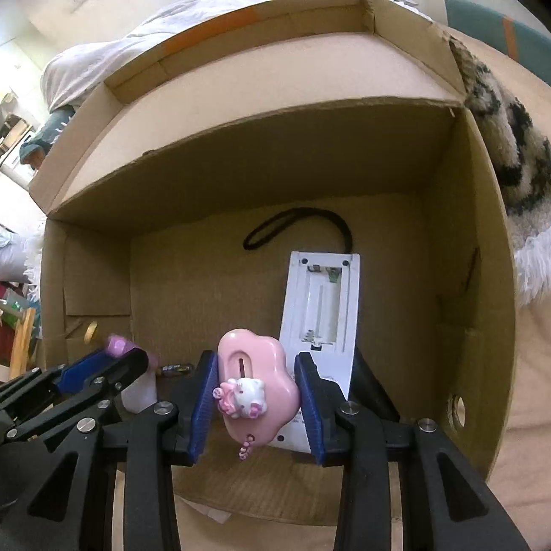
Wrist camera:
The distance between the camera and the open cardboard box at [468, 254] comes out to 9.8 cm.
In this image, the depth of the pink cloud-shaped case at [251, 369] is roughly 11.0 cm.
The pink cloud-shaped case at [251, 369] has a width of 3.2 cm.
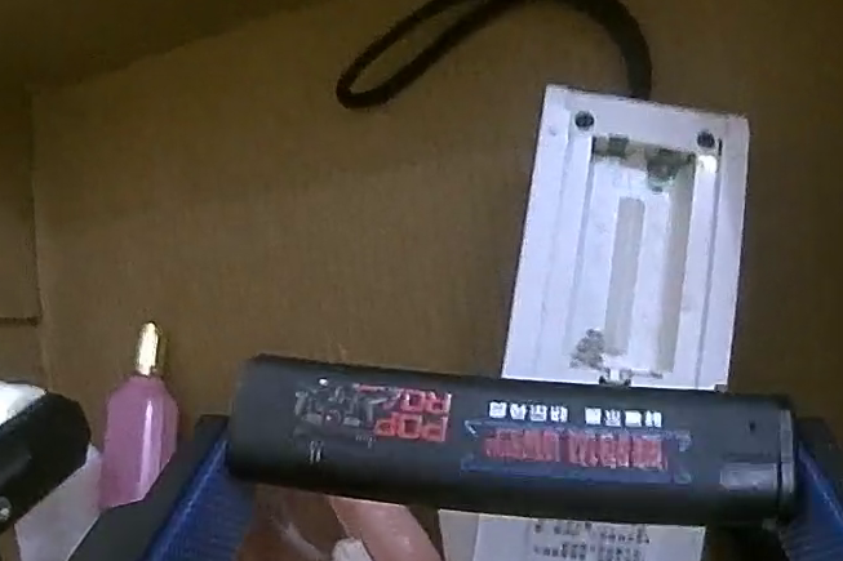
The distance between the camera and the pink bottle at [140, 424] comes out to 20.3 cm.
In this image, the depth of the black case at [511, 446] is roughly 10.4 cm.
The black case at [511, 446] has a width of 1.9 cm.
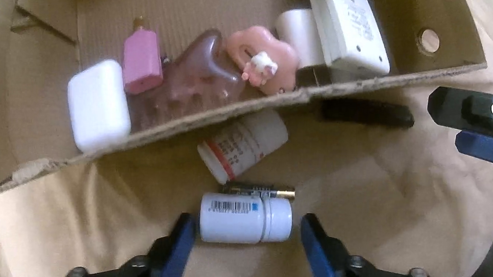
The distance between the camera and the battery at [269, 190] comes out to 13.1 cm.
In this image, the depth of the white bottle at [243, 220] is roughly 10.8 cm.
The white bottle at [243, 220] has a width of 2.6 cm.
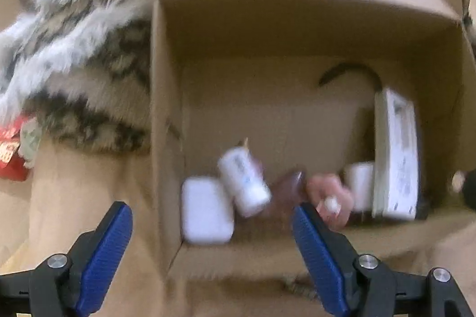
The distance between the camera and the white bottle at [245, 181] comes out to 20.2 cm.
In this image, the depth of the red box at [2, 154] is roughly 69.4 cm.
